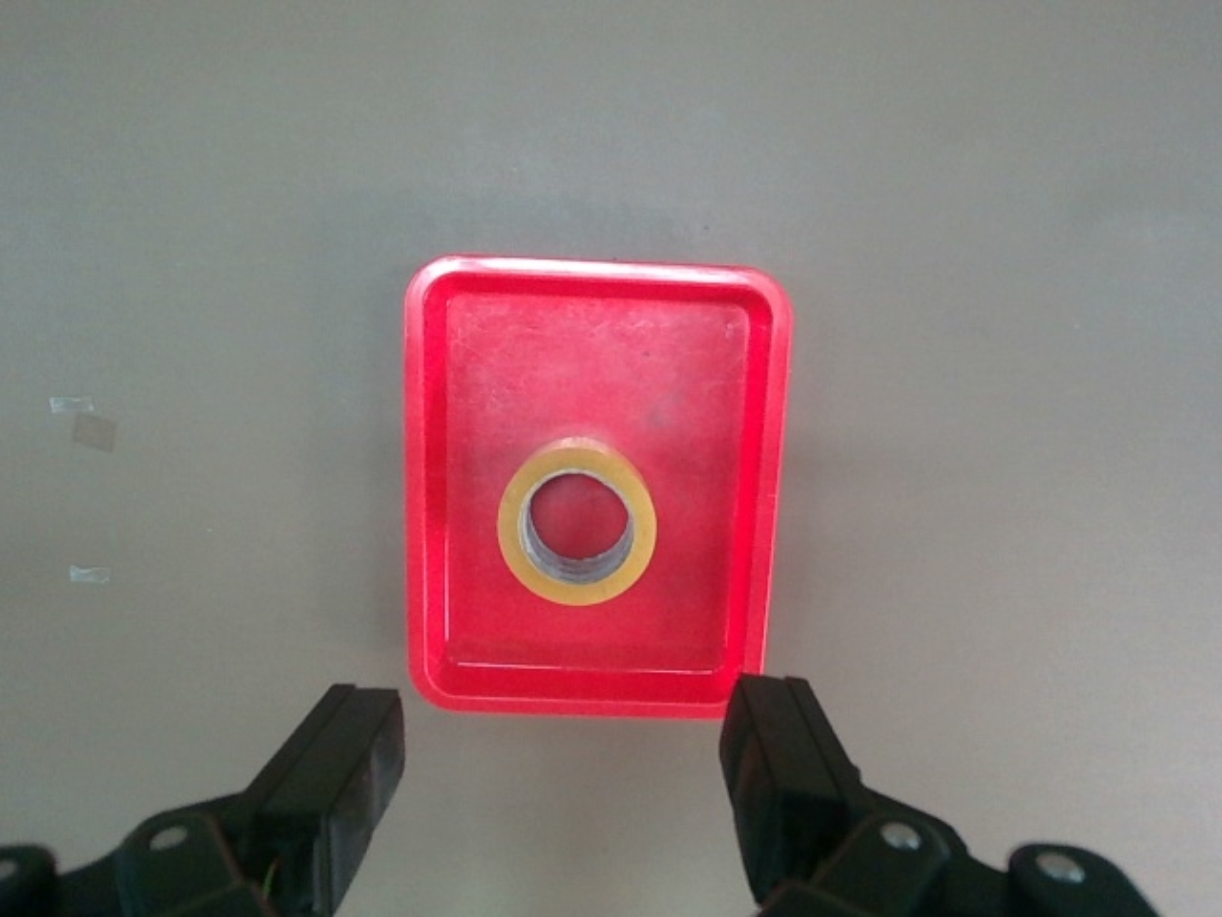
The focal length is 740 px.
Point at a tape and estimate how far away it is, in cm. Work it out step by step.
Pixel: (566, 581)
Edge pixels: (577, 438), (577, 604)
Size in pixels = 604 - 438 = 166 px
True size: about 11.6 cm
Distance from the camera = focal length * true size / size in pixels = 740 * 11.6 / 166 = 51.7 cm
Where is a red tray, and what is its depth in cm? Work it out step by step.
Pixel: (652, 367)
Edge pixels: (585, 714), (599, 263)
Size in pixels = sqrt((599 - 585)^2 + (714 - 263)^2) = 451 px
True size: about 32.9 cm
Distance from the camera = focal length * true size / size in pixels = 740 * 32.9 / 451 = 54.0 cm
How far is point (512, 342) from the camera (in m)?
0.534
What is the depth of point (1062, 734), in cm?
59.5
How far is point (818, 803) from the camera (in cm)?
14.1
